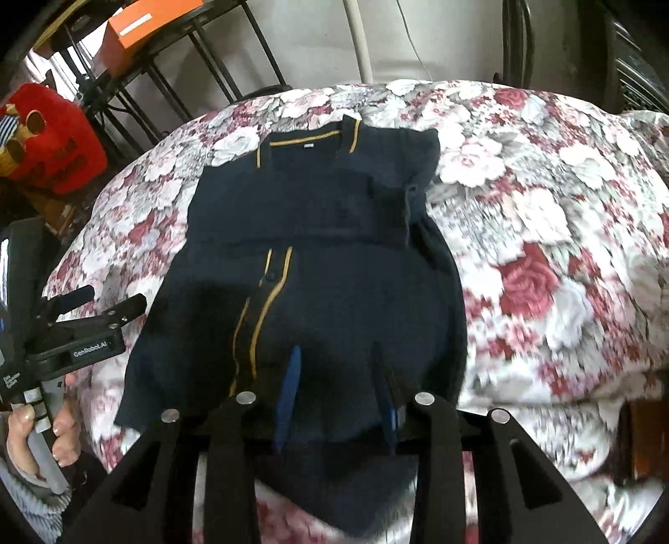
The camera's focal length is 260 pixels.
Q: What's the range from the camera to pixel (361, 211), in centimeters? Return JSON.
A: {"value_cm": 25.9}
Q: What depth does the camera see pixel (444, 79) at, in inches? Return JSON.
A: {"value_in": 22.3}
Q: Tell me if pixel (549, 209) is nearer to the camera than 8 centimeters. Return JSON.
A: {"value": false}
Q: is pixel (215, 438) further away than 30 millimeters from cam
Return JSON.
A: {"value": true}
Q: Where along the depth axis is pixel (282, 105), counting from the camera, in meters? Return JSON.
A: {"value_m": 0.384}
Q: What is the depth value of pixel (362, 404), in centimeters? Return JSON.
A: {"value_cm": 16.4}
